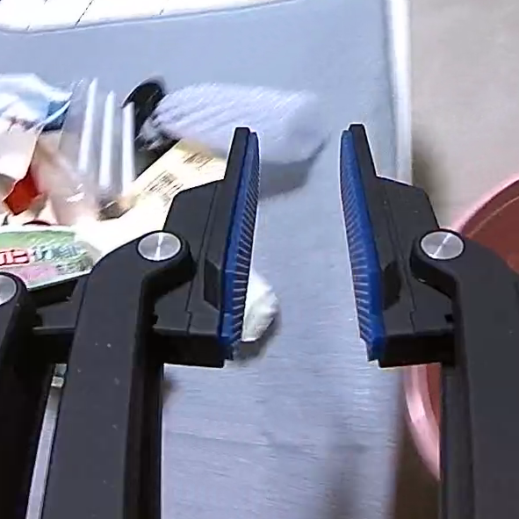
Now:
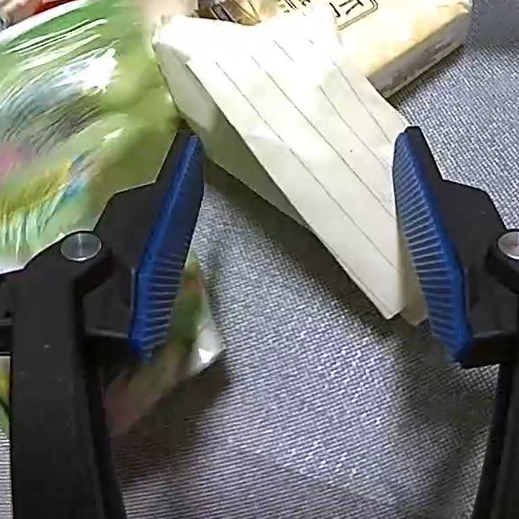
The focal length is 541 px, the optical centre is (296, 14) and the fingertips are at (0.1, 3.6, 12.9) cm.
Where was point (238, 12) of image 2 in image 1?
[119, 207]
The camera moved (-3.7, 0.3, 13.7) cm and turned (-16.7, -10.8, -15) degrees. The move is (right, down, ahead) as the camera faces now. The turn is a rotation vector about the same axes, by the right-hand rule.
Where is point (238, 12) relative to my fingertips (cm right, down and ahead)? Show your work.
In image 1: (119, 207)
Lens distortion: too large to triangulate
Depth by eye ≈ 15.9 cm
Right of the camera = (x − centre x) × depth ÷ focal length = (238 − 296) × 15.9 ÷ 541 = -1.7 cm
Down from the camera = (y − centre y) × depth ÷ focal length = (12 − 14) × 15.9 ÷ 541 = -0.1 cm
Offset = (right, down, depth) − fingertips = (-1.7, -0.1, 15.9) − (0.1, 3.6, 12.9) = (-1.8, -3.7, 3.0) cm
Between the fingers? no
